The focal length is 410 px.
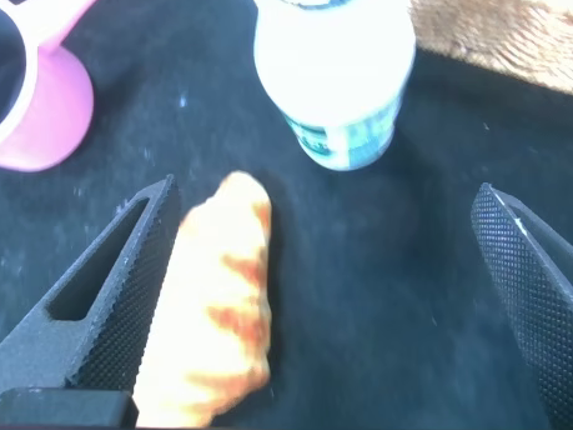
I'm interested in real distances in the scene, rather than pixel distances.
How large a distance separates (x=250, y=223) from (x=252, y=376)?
0.074 m

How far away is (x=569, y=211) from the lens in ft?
0.642

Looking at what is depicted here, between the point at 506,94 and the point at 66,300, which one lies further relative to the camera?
the point at 506,94

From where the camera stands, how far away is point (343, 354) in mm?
214

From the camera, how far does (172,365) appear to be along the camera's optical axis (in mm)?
186

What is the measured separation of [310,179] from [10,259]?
7.73 inches

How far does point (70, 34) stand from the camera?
10.25 inches

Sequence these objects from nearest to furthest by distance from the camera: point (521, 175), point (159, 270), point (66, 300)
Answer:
1. point (66, 300)
2. point (159, 270)
3. point (521, 175)

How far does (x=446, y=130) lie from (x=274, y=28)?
0.451ft

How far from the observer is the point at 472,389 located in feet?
0.655

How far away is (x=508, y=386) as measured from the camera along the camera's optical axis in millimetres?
196

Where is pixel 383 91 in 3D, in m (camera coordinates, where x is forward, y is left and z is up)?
(0.125, -0.030, 0.038)

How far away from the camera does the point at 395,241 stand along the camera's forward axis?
0.695 feet

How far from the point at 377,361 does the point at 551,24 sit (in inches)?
6.74

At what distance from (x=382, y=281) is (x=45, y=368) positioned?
17.0 centimetres

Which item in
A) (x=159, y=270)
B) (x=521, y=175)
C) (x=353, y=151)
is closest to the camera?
(x=159, y=270)

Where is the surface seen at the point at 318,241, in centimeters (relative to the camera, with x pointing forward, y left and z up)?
(22.0, -1.8, -1.5)

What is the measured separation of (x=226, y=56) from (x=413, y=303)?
6.82 inches

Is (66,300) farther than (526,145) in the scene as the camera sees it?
No

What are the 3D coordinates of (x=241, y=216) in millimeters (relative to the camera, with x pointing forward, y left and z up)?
(204, 22, -1)

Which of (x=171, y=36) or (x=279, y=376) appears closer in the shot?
(x=279, y=376)

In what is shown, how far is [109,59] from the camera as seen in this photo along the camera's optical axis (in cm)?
25.3

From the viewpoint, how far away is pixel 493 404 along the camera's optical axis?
0.197 meters
